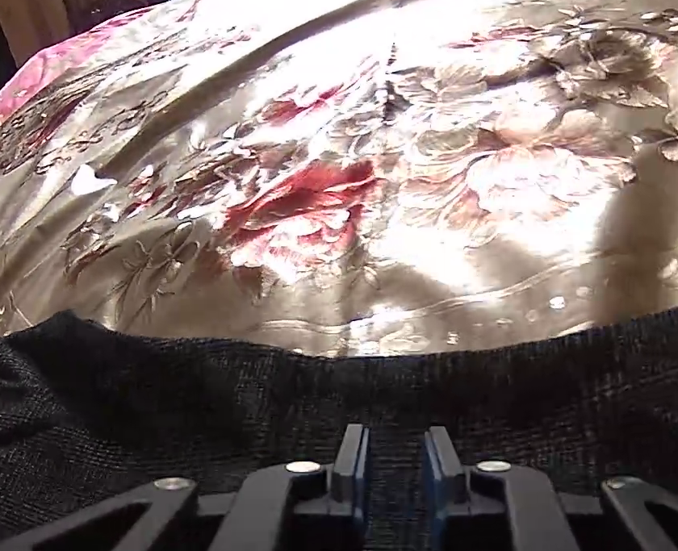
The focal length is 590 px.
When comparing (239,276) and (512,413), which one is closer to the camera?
(512,413)

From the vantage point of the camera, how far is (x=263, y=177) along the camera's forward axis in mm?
369

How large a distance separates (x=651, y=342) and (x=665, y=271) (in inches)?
2.27

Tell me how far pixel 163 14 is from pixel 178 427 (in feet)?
3.463

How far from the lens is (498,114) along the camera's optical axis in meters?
0.331

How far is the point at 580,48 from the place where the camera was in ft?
1.147

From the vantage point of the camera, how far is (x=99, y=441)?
24.3 cm

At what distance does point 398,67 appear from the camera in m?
0.422

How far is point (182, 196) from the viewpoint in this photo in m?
0.404

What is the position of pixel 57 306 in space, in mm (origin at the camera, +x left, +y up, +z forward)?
(187, -20, 367)

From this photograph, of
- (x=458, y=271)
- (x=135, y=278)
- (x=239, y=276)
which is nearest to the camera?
(x=458, y=271)

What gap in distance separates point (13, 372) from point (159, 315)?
9.1 cm

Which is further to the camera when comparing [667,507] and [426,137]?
[426,137]

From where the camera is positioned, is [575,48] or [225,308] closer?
[225,308]

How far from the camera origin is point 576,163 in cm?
27.2

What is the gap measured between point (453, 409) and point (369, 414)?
1.13 inches

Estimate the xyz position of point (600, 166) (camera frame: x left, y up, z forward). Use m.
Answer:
(-0.123, 0.053, 0.262)

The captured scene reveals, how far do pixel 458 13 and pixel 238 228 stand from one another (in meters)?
0.293

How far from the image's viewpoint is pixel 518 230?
0.255m

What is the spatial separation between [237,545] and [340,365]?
144 millimetres

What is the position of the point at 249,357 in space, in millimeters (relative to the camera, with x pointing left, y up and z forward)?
(34, -31, 226)

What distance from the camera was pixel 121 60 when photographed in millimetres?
855

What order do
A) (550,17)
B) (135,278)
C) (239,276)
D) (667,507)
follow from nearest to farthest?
1. (667,507)
2. (239,276)
3. (135,278)
4. (550,17)
